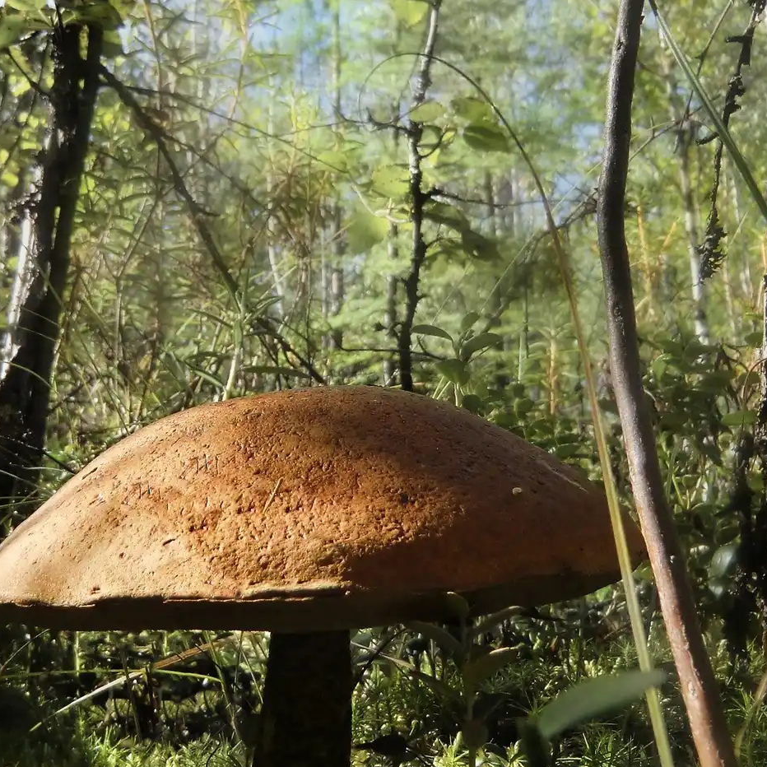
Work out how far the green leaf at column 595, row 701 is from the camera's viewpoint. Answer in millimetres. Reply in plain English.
In camera coordinates, the green leaf at column 595, row 701 has a depth of 157 millimetres.
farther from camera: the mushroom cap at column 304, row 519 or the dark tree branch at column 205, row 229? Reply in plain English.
Checking the mushroom cap at column 304, row 519 against the dark tree branch at column 205, row 229, the farther from the camera turns out to be the dark tree branch.
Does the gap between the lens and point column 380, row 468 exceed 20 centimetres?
Yes.
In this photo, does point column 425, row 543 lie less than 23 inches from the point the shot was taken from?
Yes.
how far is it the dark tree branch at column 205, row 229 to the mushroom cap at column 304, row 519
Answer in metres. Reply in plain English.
The Euclidean distance from the dark tree branch at column 205, row 229 to the mushroom cap at column 304, row 519 measures 0.307 metres.
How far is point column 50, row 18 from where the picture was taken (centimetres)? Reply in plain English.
The depth of point column 50, row 18 is 46.2 centimetres.
